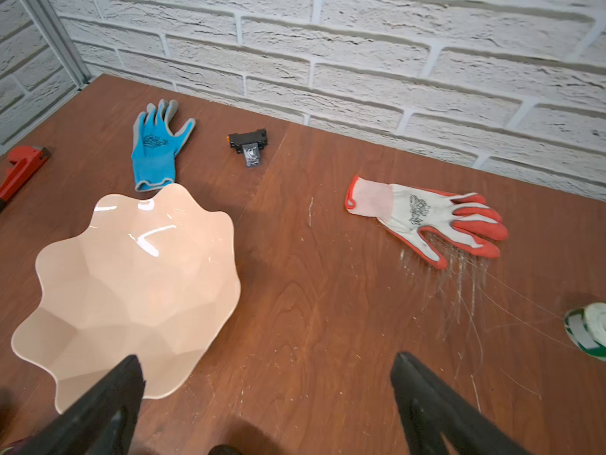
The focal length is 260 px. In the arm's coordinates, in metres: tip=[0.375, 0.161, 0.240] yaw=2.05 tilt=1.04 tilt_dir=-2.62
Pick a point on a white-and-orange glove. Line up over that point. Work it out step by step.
White-and-orange glove: at (412, 211)
Where the gripper would land: (280, 386)
Offset right in the picture: about 0.211 m
Offset up in the picture: about 0.214 m
Picture right, in the arm's axes = (cos(yaw), sin(yaw)) = (cos(2.05), sin(2.05)) = (-0.461, 0.887)
Picture up, in the arm's axes = (-sin(yaw), cos(yaw)) = (-0.887, -0.461)
Move = offset right * picture right + offset up * picture up = 0.211 * (-0.461, 0.887) + 0.214 * (-0.887, -0.461) = (-0.287, 0.089) m
New position = tip + move = (0.375, 0.161) + (-0.287, 0.089) = (0.088, 0.250) m
Length of the move = sqrt((-0.287)^2 + 0.089^2) = 0.300 m
Lined up before moving (within 0.02 m)? 0.300 >= 0.02, so no
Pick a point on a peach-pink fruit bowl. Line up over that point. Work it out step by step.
Peach-pink fruit bowl: at (142, 288)
Where the gripper would land: (280, 386)
Offset right in the picture: about -0.185 m
Offset up in the picture: about 0.112 m
Picture right, in the arm's axes = (cos(yaw), sin(yaw)) = (cos(2.05), sin(2.05)) = (-0.461, 0.887)
Picture up, in the arm's axes = (-sin(yaw), cos(yaw)) = (-0.887, -0.461)
Move = offset right * picture right + offset up * picture up = -0.185 * (-0.461, 0.887) + 0.112 * (-0.887, -0.461) = (-0.014, -0.216) m
New position = tip + move = (0.375, 0.161) + (-0.014, -0.216) = (0.361, -0.055) m
Length of the move = sqrt((-0.014)^2 + (-0.216)^2) = 0.216 m
Lined up before moving (within 0.02 m)? 0.216 >= 0.02, so no
